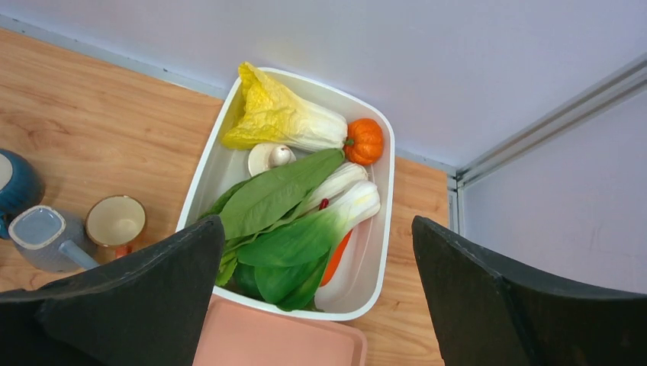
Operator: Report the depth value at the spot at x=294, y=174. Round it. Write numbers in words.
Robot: forty-seven centimetres
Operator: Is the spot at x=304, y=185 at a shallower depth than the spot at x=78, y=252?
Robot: no
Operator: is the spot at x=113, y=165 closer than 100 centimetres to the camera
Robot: yes
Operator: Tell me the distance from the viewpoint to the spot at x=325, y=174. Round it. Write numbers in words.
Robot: fifty centimetres
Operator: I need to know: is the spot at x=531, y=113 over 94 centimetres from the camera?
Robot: no
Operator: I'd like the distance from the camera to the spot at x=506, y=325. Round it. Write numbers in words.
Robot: seven centimetres
